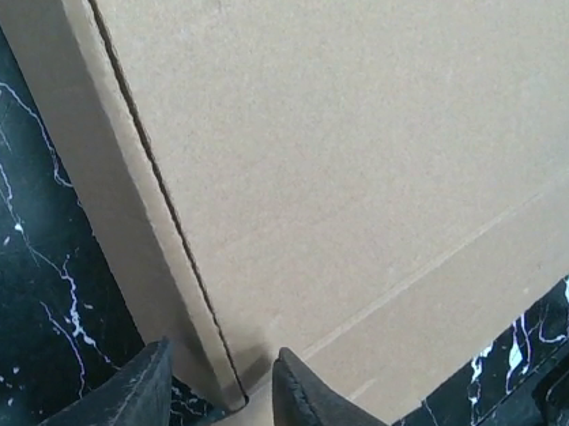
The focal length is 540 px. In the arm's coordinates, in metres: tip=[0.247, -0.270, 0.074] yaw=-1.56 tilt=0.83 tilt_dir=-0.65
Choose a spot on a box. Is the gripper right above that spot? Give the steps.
Box: at (342, 162)
Where the gripper would land: (219, 357)
Error right in the image ~ 0.038 m
Error up in the image ~ 0.053 m
Image right, in the arm's axes = (cos(yaw), sin(yaw)) = (cos(-1.56), sin(-1.56)) = (0.011, -1.000)
Image up, in the arm's axes = (-sin(yaw), cos(yaw)) = (1.000, 0.011)
Move = error right * image right + error up * image up = 0.038 * (0.011, -1.000) + 0.053 * (1.000, 0.011) = (0.053, -0.037) m
Goal = tip + move = (0.247, -0.270) + (0.053, -0.037) = (0.300, -0.307) m
Length of the move = sqrt(0.053**2 + (-0.037)**2) = 0.065 m
Lined up (within 0.02 m)? 0.065 >= 0.02, so no
